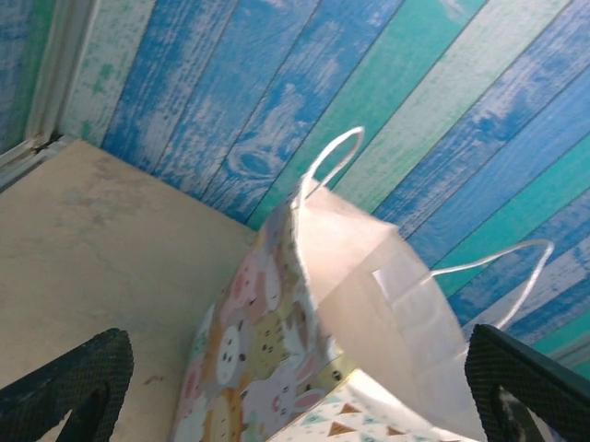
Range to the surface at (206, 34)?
The depth is 519 millimetres.
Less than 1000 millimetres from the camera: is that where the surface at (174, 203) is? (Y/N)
Y
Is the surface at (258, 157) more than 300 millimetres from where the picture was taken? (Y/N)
Y
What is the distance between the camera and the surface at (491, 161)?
620 millimetres from the camera.
